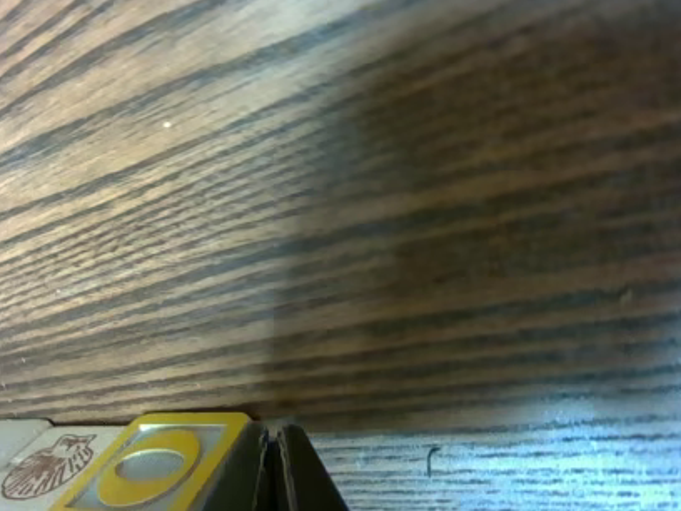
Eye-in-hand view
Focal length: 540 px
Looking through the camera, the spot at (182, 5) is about 8.0cm away.
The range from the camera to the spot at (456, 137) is 7.6cm.
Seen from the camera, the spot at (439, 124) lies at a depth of 7.6cm.
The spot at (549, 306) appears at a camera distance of 8.1cm.
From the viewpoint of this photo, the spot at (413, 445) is 9.6cm away.
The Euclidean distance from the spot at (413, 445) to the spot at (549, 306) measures 3.5cm.
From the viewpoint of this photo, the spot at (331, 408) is 9.9cm away.
